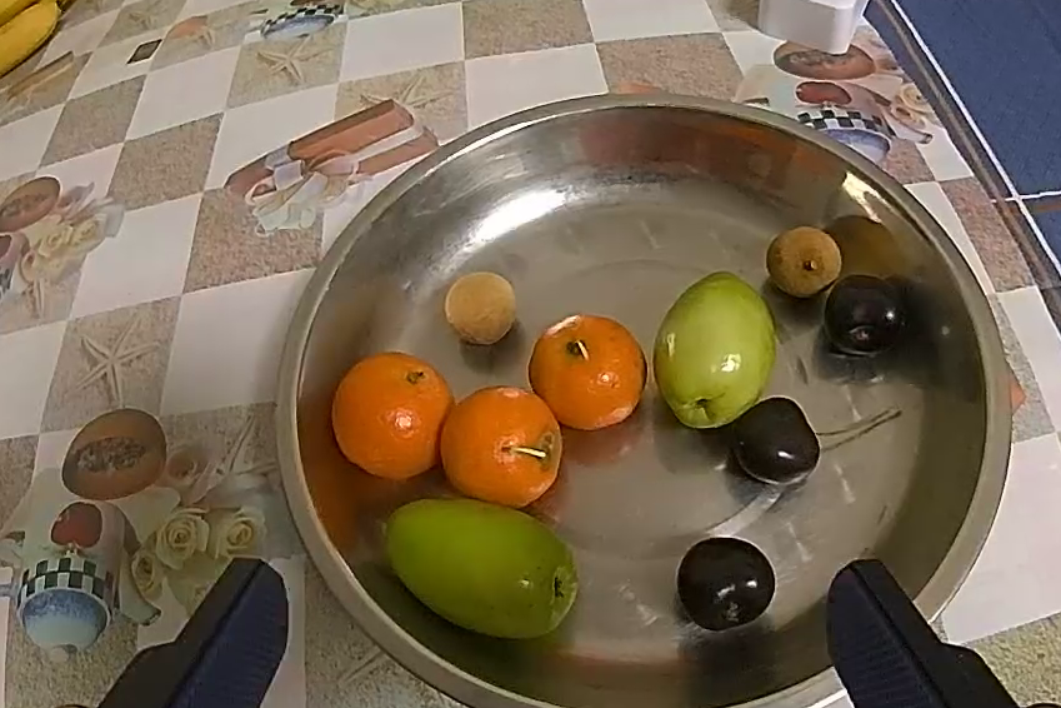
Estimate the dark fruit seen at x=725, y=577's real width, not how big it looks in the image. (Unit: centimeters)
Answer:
2.7 cm.
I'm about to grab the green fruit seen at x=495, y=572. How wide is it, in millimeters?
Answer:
35 mm.
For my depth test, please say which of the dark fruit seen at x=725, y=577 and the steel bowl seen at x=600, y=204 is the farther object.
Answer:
The steel bowl.
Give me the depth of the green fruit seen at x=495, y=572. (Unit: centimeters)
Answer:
20.1 cm.
